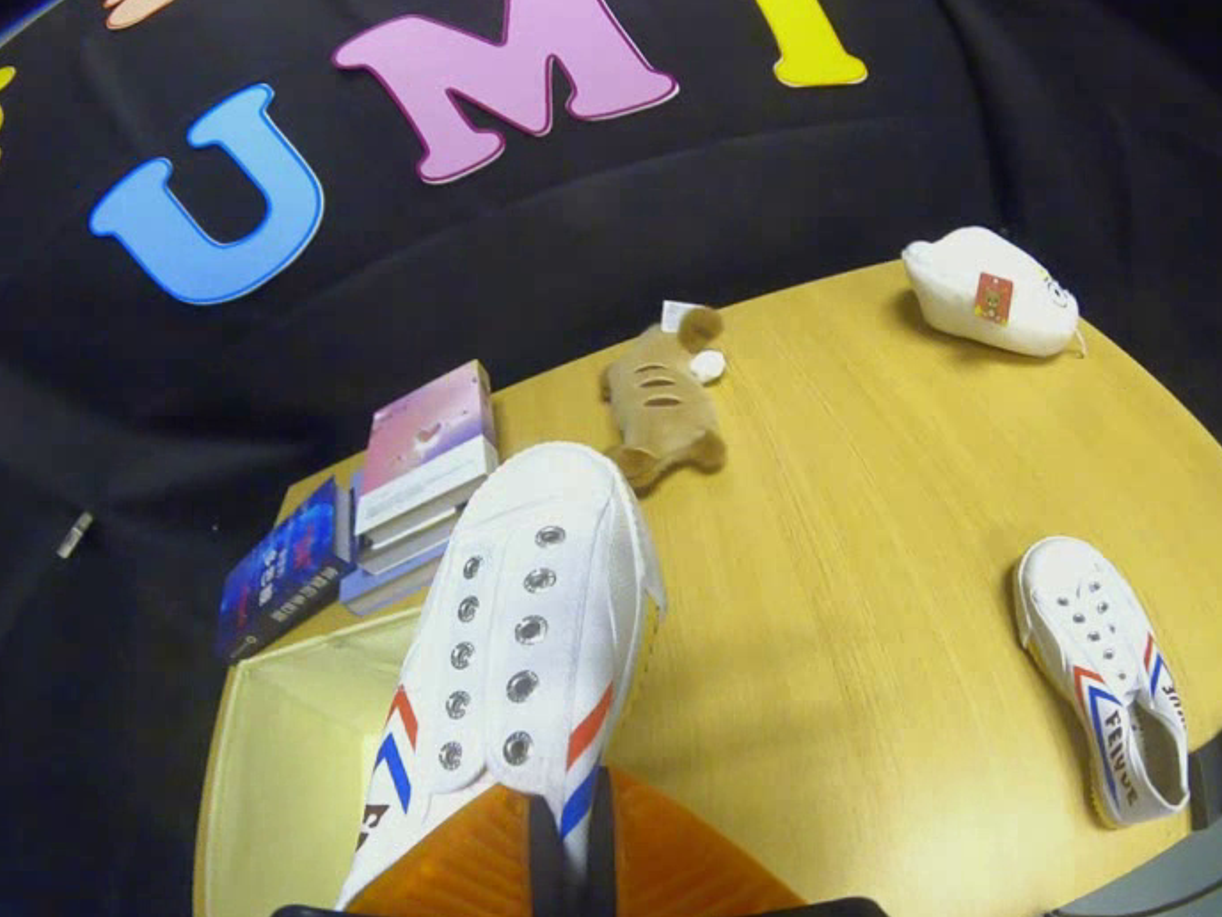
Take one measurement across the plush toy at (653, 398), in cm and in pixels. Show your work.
Real span ≈ 10.4 cm
Edge pixels: (606, 400), (709, 396)
Span in pixels = √((709 − 606)² + (400 − 396)²) = 103 px
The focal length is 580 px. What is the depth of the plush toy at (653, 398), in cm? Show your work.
Depth = focal length × real span ÷ span in pixels = 580 × 10.4 ÷ 103 = 58.6 cm
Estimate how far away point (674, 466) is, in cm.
56.6
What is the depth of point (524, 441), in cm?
70.0
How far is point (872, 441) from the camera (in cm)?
48.1
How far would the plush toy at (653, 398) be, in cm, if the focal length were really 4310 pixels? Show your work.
Depth = focal length × real span ÷ span in pixels = 4310 × 10.4 ÷ 103 = 435.2 cm
